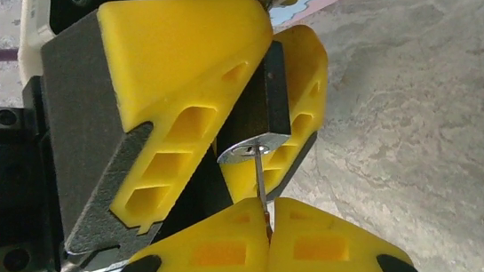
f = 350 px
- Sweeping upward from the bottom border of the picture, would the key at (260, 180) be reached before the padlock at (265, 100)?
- yes
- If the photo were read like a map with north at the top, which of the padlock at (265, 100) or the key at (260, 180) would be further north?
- the padlock
